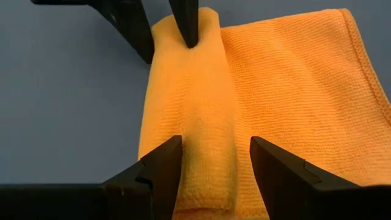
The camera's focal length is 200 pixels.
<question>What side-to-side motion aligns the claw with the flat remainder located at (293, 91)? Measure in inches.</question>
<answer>right: 2.4 in</answer>
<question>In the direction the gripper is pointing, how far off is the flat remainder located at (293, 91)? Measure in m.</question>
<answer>0.048 m</answer>
